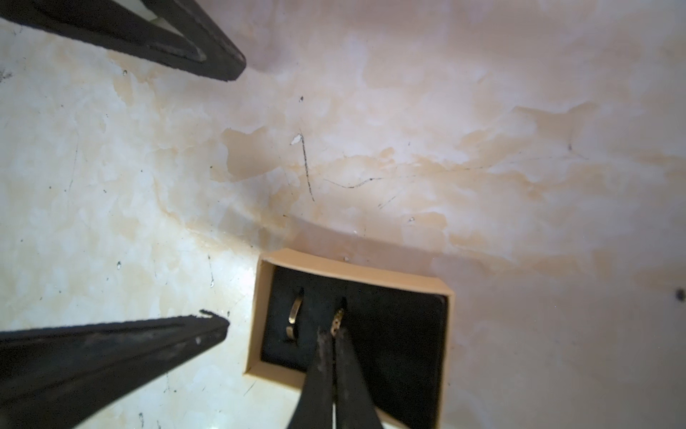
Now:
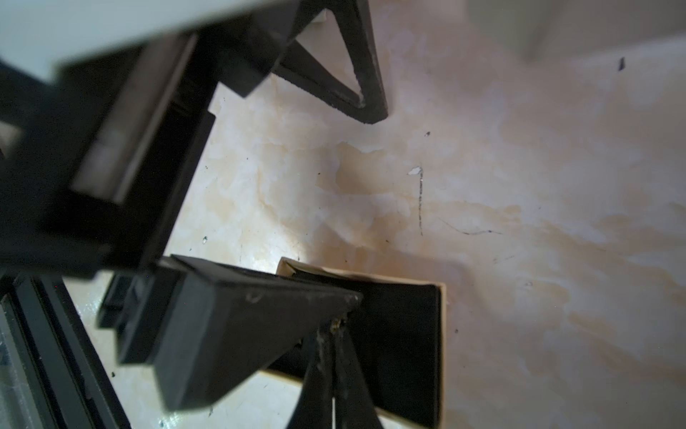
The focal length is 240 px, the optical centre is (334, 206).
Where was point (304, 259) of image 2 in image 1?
[215, 255]
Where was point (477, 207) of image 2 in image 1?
[357, 158]
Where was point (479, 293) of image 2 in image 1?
[372, 241]
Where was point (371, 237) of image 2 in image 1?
[269, 216]
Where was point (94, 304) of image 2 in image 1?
hidden
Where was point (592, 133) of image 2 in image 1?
[442, 58]
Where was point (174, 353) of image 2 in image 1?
moved
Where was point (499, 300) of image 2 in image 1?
[390, 242]
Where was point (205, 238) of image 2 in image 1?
[118, 263]
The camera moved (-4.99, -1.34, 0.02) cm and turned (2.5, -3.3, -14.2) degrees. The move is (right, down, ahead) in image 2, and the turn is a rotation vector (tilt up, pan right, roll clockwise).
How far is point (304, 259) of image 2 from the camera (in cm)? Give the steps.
Same point in image 1: (215, 255)
Lens distortion: small
Without the rotation = (215, 255) rotated by (-2.5, 3.3, 14.2) degrees = (221, 236)
Parallax in x = 221 − 304 = -83 px
Pixels from centre = 221 − 334 = -113 px
Depth = (focal length × move right − pixels from centre × move ahead) / parallax = (240 × (-4.99) − (-113) × 0.02) / (-83) = (-1197.6 − (-2.26)) / (-83) = -1195.34 / (-83) = 14.4 cm
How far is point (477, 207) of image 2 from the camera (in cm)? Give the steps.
Same point in image 1: (357, 158)
Lens distortion: small
Without the rotation = (357, 158) rotated by (-2.5, 3.3, 14.2) degrees = (381, 177)
Parallax in x = 381 − 477 = -96 px
Pixels from centre = 381 − 334 = 47 px
Depth = (focal length × move right − pixels from centre × move ahead) / parallax = (240 × (-4.99) − 47 × 0.02) / (-96) = (-1197.6 − 0.94) / (-96) = -1198.54 / (-96) = 12.5 cm
